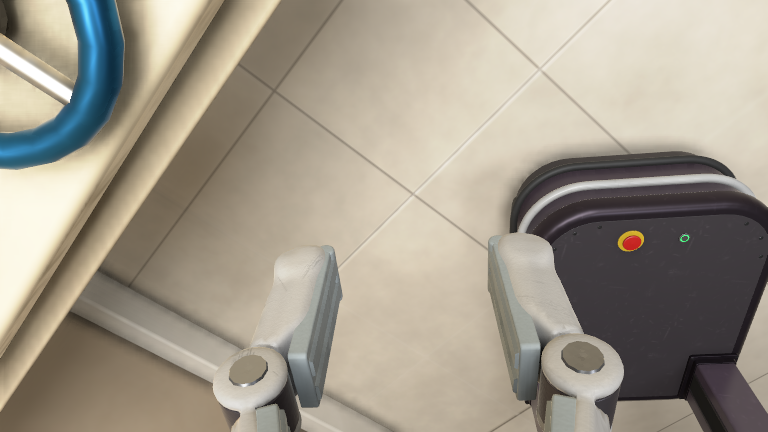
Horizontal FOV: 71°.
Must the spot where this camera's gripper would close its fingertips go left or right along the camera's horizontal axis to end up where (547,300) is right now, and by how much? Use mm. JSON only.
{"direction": "right", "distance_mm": 24}

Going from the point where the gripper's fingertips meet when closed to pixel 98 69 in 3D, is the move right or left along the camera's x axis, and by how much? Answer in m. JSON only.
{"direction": "left", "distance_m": 0.112}

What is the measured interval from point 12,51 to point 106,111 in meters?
0.037

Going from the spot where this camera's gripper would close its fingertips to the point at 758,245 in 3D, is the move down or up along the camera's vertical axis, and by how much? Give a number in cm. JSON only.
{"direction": "down", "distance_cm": 3.9}

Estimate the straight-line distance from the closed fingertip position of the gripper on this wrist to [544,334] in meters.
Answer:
0.031

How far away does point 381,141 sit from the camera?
1223 millimetres

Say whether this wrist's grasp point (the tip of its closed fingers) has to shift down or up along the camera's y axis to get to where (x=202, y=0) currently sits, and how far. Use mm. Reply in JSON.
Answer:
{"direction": "up", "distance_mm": 102}

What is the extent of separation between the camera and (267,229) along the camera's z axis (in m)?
1.367

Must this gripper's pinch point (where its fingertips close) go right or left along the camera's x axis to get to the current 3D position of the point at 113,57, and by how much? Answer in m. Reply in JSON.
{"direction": "left", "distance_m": 0.107}

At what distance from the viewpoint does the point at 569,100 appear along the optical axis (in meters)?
1.156

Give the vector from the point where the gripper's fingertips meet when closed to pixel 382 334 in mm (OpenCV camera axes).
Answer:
(-11, 325, 1439)

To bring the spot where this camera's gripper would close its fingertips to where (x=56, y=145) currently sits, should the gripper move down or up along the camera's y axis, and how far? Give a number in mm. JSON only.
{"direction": "up", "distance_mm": 46}

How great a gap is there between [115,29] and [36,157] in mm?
67

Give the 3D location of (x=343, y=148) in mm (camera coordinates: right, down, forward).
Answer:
(-93, -155, 1236)

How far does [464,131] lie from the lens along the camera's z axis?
1.203 metres

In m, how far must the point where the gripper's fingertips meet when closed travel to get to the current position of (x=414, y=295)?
1.370

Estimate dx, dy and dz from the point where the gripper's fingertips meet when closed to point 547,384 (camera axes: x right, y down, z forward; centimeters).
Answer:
(2.1, 1.1, -2.9)

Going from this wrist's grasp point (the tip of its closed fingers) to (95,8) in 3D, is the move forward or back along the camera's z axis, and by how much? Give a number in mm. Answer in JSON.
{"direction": "forward", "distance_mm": 70}

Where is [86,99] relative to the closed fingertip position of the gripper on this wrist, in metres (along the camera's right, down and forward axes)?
(-0.120, -0.062, 0.087)

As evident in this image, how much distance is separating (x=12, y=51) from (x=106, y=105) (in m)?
0.037
